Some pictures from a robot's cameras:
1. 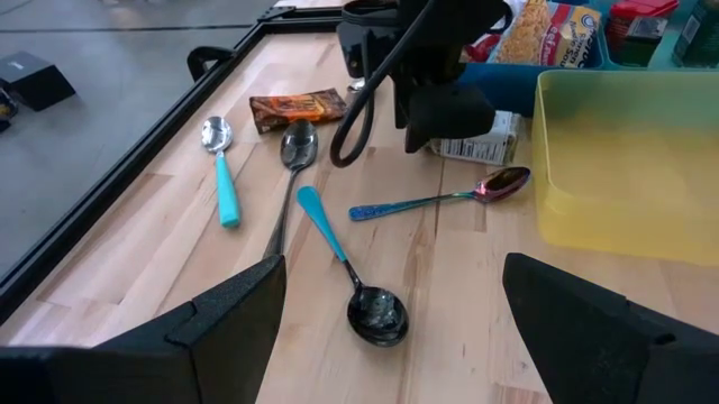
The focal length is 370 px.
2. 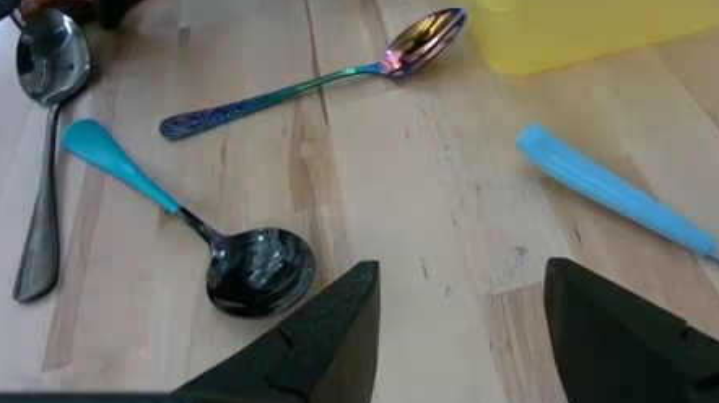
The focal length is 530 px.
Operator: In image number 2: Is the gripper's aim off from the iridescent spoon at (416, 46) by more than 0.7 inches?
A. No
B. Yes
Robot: B
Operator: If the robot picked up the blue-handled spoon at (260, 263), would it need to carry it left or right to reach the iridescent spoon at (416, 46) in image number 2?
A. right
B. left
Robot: A
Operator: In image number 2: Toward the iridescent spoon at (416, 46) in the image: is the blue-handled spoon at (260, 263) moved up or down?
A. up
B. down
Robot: A
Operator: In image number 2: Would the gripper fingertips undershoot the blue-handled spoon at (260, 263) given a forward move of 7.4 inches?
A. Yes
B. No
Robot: B
